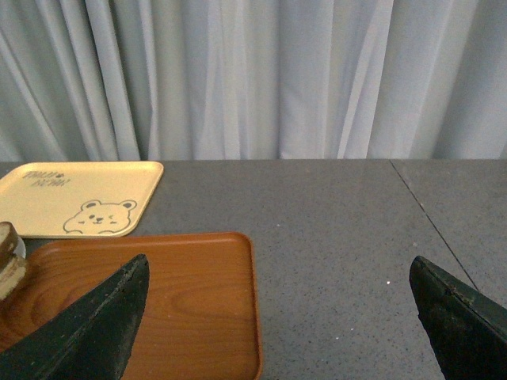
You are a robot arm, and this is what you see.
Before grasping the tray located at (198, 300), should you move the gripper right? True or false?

false

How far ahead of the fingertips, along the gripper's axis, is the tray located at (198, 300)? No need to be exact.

Approx. 7 inches.

